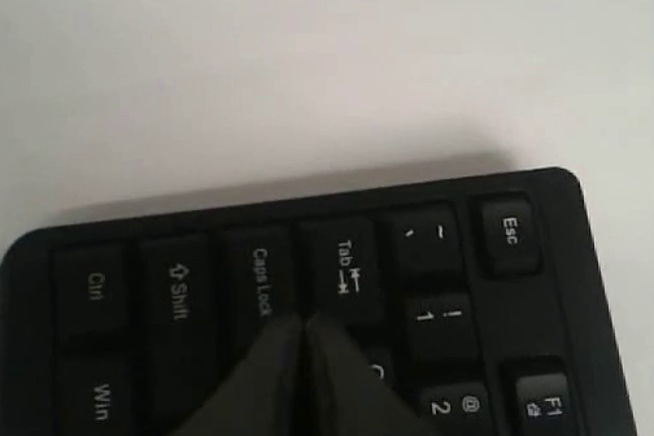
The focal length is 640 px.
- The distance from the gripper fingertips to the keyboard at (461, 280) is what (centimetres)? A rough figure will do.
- Roughly 5 centimetres.
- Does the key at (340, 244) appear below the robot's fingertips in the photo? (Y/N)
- N.
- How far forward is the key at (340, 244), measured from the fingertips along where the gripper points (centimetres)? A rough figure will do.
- Roughly 3 centimetres.
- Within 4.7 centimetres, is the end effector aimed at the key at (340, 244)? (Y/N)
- Y.
